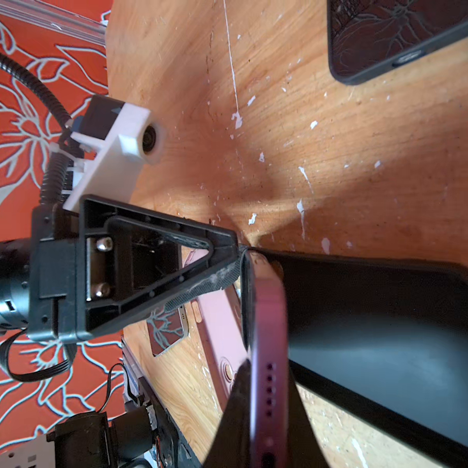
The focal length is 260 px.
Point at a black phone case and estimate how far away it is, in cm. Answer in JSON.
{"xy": [394, 332], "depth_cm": 11.4}
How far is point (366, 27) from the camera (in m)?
0.115
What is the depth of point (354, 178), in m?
0.135
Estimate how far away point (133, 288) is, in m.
0.147
